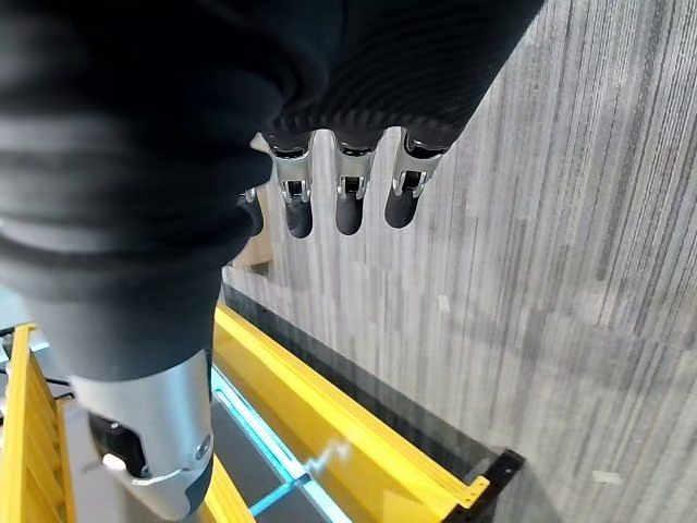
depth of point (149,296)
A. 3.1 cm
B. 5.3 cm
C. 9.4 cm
B

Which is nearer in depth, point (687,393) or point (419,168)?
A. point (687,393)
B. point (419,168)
B

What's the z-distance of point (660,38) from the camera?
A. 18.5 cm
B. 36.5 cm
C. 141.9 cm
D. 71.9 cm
B

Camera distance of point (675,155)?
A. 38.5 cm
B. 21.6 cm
A

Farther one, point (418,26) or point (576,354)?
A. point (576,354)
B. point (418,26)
A

